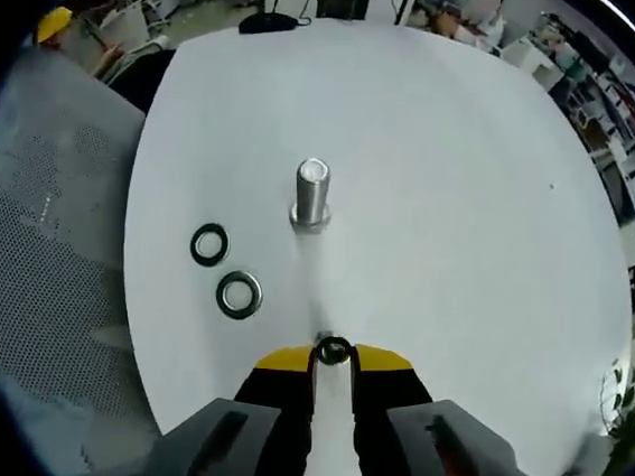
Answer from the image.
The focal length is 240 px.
depth to the white table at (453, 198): 21.7cm
the upright threaded stud real width: 2.1cm
